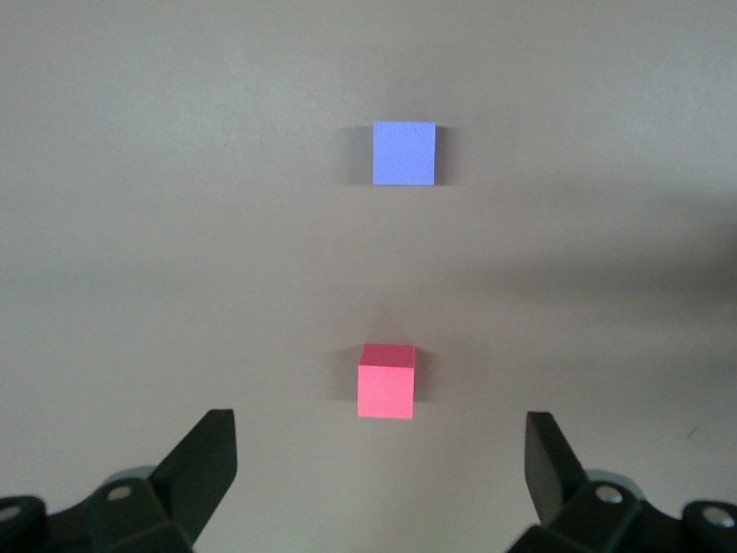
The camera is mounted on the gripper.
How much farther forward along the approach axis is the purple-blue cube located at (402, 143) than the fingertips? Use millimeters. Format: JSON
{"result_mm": 329}

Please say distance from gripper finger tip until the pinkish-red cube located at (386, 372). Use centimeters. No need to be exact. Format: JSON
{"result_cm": 38}

